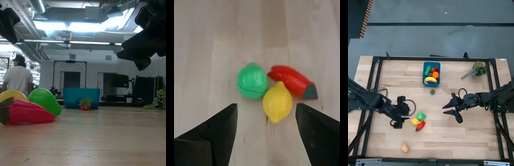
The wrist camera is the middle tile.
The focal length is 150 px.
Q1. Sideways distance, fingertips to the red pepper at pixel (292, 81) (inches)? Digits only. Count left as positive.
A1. -2.1

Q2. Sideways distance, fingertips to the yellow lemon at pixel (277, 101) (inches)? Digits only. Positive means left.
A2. -1.0

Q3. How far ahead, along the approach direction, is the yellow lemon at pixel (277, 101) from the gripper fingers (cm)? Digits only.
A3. 8.3

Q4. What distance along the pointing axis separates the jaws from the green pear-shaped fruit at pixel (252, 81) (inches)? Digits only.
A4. 3.9

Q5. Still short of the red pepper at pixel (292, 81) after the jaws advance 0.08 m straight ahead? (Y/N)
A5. Y

